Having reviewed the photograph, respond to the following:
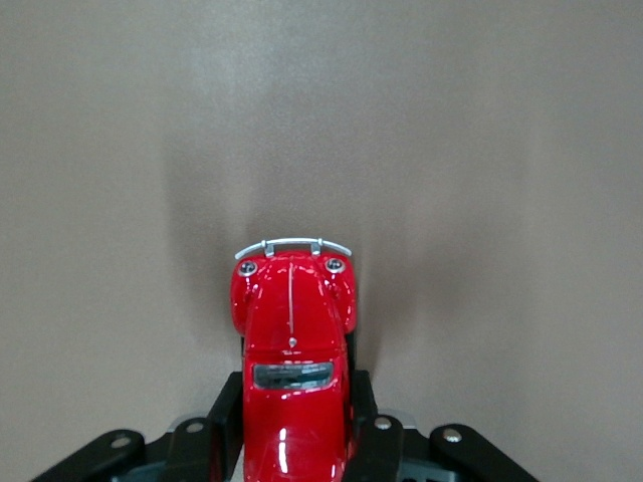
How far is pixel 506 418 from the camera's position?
16.5cm

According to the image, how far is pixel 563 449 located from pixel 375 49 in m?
0.18

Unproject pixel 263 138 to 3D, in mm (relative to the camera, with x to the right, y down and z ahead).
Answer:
(-23, -41, 150)

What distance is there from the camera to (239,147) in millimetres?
150

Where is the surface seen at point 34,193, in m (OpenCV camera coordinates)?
(-0.115, -0.021, 0.153)

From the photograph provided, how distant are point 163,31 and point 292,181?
0.242 ft

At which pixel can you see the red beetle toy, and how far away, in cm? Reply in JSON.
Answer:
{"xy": [290, 350], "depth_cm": 12.6}

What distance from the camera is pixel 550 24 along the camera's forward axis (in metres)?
0.14

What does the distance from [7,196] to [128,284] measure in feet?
0.19

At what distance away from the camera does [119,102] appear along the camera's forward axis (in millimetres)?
148

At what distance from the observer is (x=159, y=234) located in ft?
0.51

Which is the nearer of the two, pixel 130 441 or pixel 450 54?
pixel 130 441

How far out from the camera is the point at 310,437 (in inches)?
4.83

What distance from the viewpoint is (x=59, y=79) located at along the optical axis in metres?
0.15

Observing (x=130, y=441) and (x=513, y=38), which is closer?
(x=130, y=441)

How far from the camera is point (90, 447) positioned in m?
0.11

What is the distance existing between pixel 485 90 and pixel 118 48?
140 millimetres
